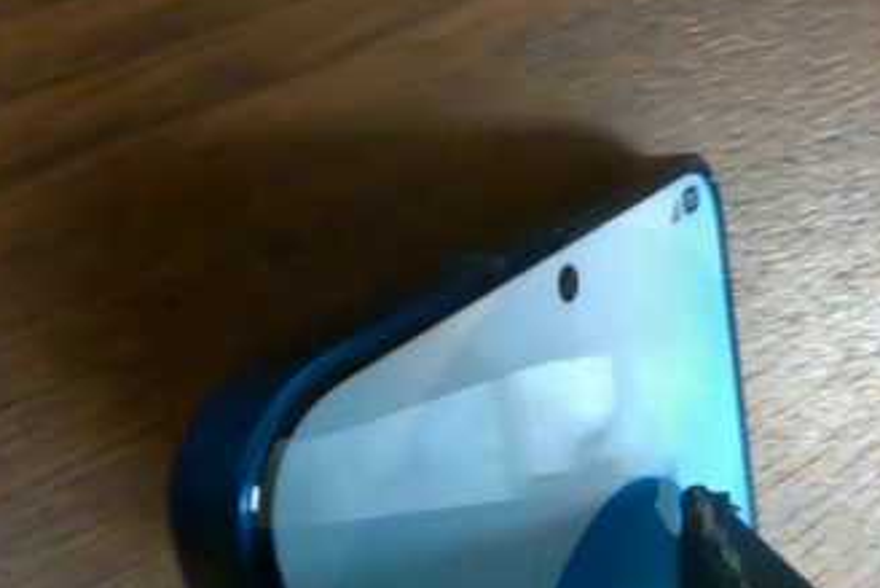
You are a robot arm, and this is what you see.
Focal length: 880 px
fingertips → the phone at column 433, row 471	31 mm
